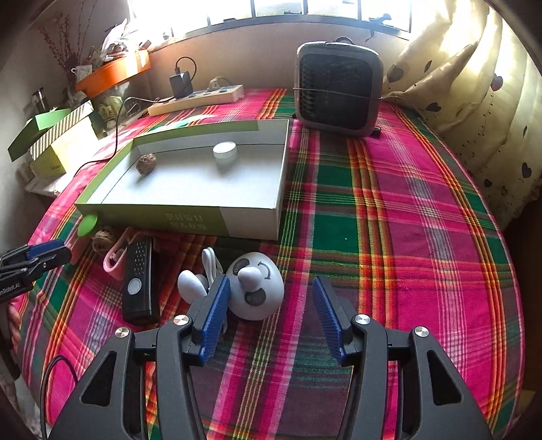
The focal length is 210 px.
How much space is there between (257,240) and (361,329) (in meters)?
0.107

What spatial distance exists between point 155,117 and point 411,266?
0.584m

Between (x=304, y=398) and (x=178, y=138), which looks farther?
(x=178, y=138)

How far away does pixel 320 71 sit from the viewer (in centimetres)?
20.0

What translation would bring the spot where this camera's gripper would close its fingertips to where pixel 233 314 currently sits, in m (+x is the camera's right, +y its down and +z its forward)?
(-0.025, 0.021, -0.002)

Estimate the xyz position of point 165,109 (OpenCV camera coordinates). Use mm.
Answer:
(-262, -298, 418)

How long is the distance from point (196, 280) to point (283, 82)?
56.1 cm

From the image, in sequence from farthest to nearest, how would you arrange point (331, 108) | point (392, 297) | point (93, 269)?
1. point (331, 108)
2. point (93, 269)
3. point (392, 297)

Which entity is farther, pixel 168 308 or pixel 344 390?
pixel 168 308

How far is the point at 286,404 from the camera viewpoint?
0.289ft

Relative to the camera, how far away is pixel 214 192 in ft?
0.656

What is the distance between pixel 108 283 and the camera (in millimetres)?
143

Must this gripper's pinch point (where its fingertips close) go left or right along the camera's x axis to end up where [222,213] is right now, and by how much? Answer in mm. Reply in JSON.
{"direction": "left", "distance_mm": 34}

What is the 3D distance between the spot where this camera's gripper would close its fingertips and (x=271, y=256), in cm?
2.8

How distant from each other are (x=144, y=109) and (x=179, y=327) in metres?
0.737

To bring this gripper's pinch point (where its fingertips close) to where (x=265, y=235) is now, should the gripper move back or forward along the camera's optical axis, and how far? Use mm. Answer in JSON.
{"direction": "forward", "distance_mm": 27}

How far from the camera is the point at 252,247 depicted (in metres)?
0.158

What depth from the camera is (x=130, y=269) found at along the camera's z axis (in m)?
0.127

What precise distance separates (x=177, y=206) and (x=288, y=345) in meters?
0.121

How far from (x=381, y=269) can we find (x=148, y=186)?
0.842 feet

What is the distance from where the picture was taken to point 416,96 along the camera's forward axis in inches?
12.41

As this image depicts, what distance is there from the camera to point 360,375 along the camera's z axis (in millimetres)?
48

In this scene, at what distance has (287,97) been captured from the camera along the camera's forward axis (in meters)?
0.397

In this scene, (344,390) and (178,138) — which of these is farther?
(178,138)

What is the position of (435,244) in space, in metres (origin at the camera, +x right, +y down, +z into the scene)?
(0.149, 0.015, 0.144)

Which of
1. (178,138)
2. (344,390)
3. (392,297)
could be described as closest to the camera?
(344,390)

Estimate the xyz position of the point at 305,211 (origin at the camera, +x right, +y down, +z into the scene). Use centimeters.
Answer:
(3.1, -1.3, 17.7)
